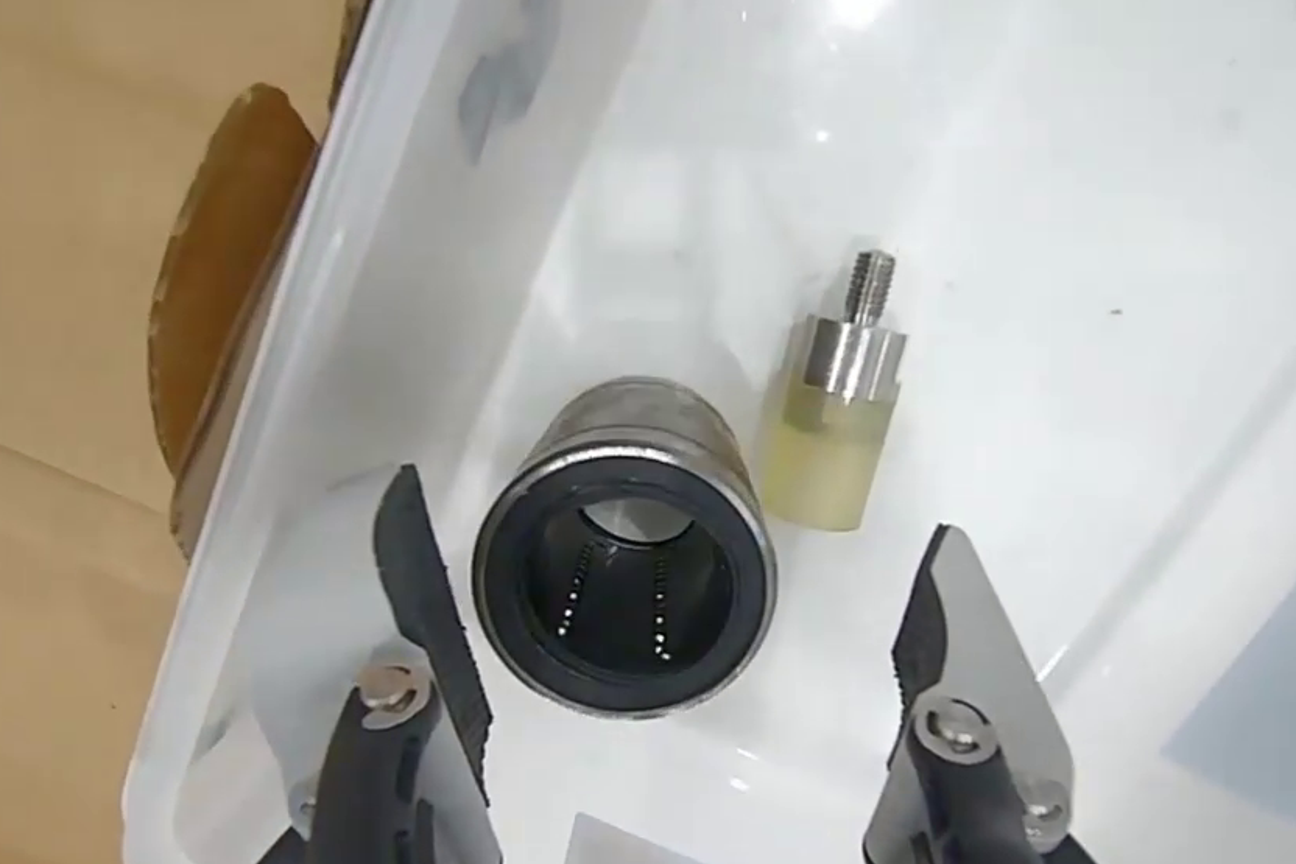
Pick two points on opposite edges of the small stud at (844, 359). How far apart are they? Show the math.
True size ≈ 6.2 cm
Endpoints: (796, 525), (876, 250)
Apparent size = √((876 − 796)² + (525 − 250)²) = 286 px
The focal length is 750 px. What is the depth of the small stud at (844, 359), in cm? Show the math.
Distance = focal length × true size ÷ apparent size = 750 × 6.2 ÷ 286 = 16.3 cm
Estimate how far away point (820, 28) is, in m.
0.153
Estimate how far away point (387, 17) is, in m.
0.070
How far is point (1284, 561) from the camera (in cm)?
20.0
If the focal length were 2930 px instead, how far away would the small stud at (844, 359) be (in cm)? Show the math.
Distance = focal length × true size ÷ apparent size = 2930 × 6.2 ÷ 286 = 63.5 cm
